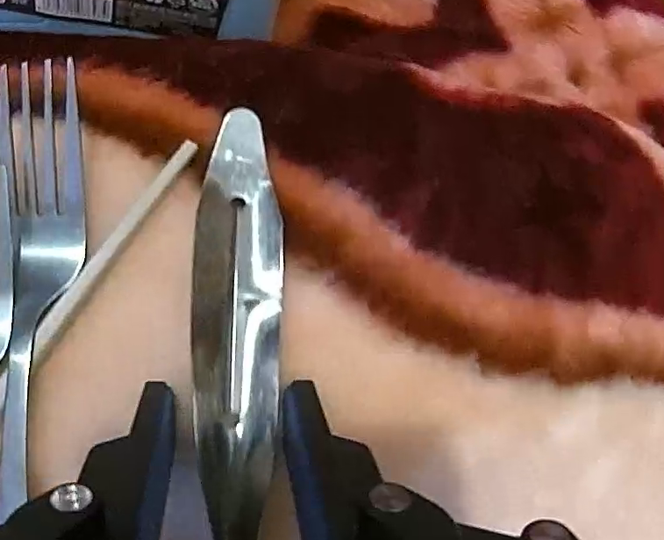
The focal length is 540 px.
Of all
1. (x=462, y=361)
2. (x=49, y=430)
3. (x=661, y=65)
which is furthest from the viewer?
(x=661, y=65)

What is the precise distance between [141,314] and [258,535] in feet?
0.198

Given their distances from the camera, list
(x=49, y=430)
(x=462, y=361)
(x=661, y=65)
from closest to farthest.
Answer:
1. (x=49, y=430)
2. (x=462, y=361)
3. (x=661, y=65)

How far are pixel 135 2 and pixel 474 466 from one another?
161mm

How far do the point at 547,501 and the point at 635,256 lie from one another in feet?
0.260

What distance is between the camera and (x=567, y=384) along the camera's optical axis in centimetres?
13.7

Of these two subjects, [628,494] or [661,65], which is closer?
[628,494]

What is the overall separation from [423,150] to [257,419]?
0.087 meters

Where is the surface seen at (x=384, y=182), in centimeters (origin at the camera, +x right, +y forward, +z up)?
(1.5, 14.6, 2.4)

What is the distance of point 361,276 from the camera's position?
0.136 m

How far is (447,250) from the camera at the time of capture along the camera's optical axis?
0.142 m

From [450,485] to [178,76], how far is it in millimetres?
135

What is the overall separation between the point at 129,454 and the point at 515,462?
0.311 ft

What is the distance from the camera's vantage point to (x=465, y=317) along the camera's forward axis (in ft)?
0.451

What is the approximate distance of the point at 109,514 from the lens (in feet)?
0.243

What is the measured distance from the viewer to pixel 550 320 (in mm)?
142

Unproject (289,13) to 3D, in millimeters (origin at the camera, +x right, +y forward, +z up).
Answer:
(-12, 183, 94)

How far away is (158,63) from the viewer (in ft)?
0.485

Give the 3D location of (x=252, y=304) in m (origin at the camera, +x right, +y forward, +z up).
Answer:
(-0.018, 0.119, -0.008)

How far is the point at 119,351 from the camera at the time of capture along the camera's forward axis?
121 mm

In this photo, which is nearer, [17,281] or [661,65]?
[17,281]

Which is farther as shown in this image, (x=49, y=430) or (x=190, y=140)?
(x=190, y=140)

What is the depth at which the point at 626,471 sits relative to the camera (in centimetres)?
13.2
